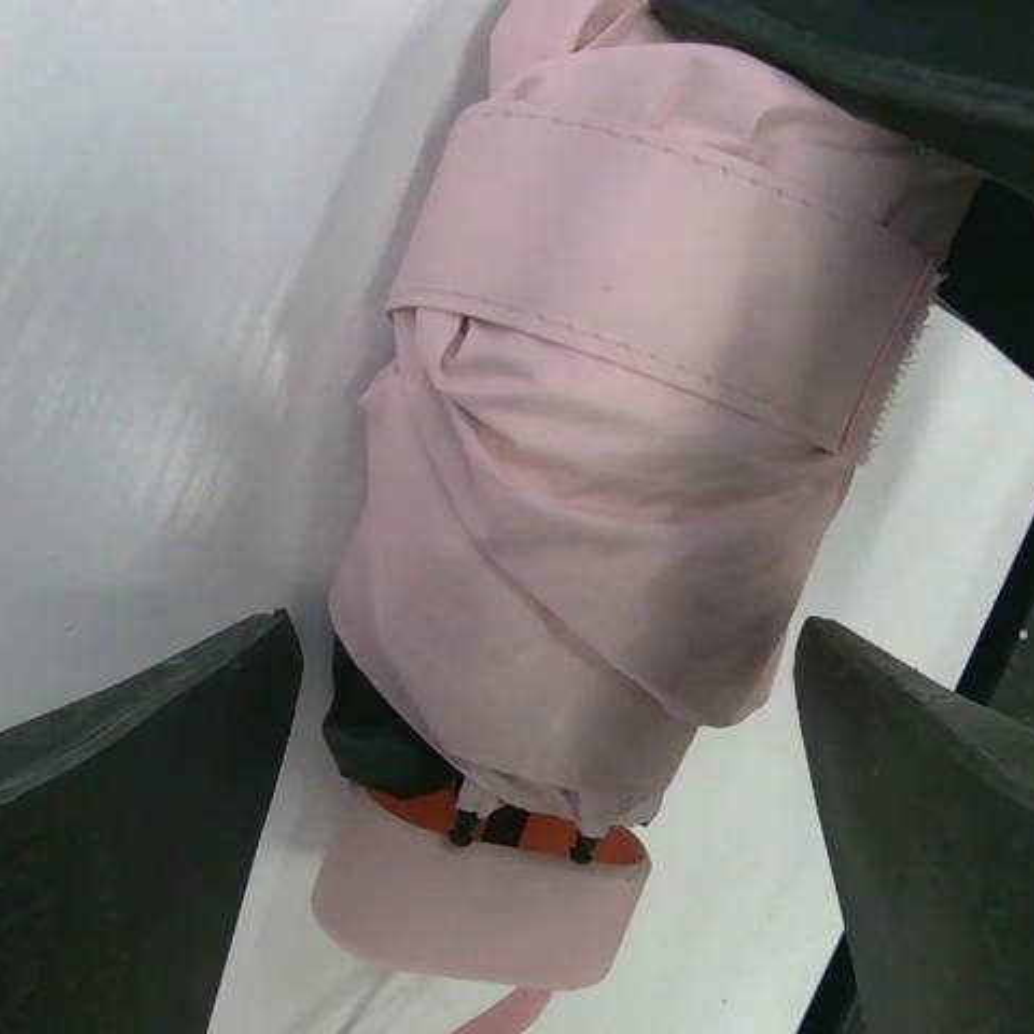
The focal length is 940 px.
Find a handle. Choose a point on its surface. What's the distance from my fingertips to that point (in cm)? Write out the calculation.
Where the fingertips would meet: pixel (547, 632), depth ≈ 14.9 cm
Handle: pixel (481, 916), depth ≈ 14.7 cm
Ahead = object depth - fingertip depth = 14.7 - 14.9 = -0.2 cm
Right of the fingertips ≈ -1.0 cm
Down from the fingertips ≈ 4.5 cm
Straight-line distance = √(ahead² + right² + down²) = √((-0.2)² + (-1.0)² + 4.5²) = 4.6 cm
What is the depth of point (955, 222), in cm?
13.1
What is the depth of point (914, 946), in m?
0.098
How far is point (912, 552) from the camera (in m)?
0.241
